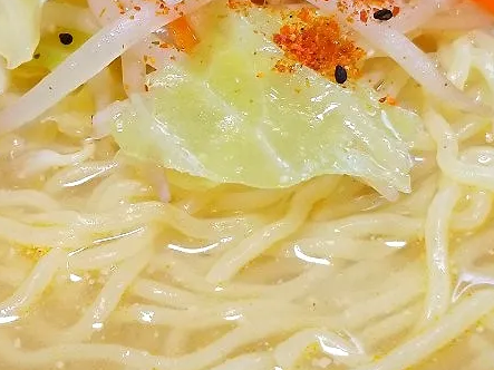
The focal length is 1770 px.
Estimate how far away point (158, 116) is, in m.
0.26
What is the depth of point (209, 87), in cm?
26.3
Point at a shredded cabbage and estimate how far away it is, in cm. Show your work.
Location: (260, 118)
Edge pixels: (133, 94), (409, 146)
Apparent size = sqrt((409 - 133)^2 + (146 - 94)^2) = 281 px
Physical size ≈ 4.1 cm
Distance from the camera = focal length * physical size / apparent size = 1770 * 4.1 / 281 = 25.8 cm
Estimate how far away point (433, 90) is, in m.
0.27
